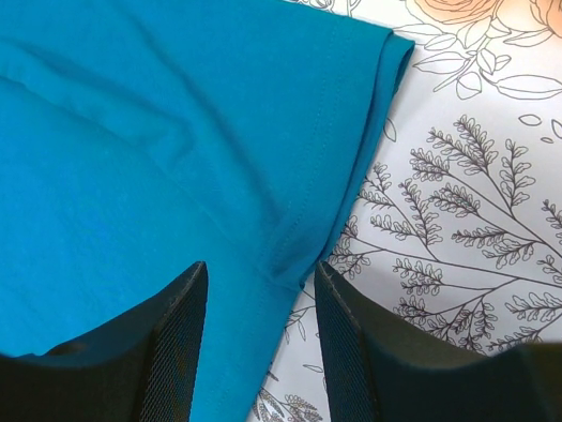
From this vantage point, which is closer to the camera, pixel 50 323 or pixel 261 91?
pixel 261 91

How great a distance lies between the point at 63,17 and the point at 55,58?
0.02 metres

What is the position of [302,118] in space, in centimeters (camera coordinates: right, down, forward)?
(0.9, -3.9, 17.8)

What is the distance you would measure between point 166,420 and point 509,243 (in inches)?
4.98

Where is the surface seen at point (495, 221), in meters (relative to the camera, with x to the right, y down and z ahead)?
(0.076, 0.004, 0.152)

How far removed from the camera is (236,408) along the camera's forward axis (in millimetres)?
200

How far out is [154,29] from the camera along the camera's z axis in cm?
21.3

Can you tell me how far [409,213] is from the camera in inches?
6.49

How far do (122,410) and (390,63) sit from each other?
141mm

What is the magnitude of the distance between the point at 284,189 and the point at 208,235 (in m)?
0.05

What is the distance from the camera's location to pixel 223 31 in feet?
0.64

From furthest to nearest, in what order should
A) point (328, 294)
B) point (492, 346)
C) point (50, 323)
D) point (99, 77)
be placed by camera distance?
point (50, 323) → point (99, 77) → point (492, 346) → point (328, 294)

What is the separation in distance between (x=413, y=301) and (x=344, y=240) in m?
0.04

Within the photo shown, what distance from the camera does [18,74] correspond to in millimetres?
250

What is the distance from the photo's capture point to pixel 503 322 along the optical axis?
15.2 cm

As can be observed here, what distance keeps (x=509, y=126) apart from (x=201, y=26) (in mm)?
141

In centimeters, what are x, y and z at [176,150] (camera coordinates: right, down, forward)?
(-5.2, -3.0, 20.7)

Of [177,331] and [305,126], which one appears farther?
[305,126]

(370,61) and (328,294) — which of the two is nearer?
(328,294)

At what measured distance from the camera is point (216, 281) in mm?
203

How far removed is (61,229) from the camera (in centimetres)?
25.4

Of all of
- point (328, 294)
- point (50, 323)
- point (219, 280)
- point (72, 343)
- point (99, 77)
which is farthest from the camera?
point (50, 323)

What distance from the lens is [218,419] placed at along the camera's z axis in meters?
0.20
